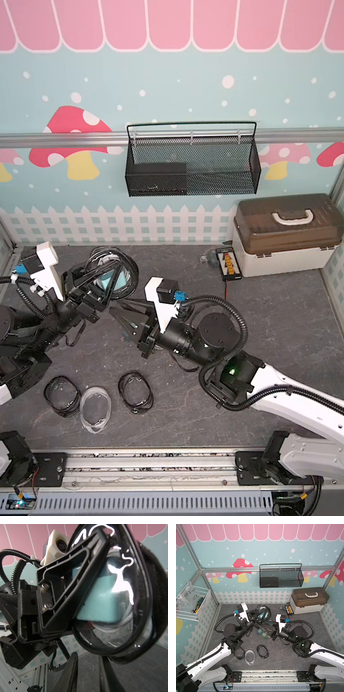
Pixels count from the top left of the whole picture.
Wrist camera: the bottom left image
(1) Compute the x-y correction (gripper frame, no approach) needed to point the gripper at the teal charger at (100, 602).
Solution: Right: 0.009 m and up: 0.058 m.
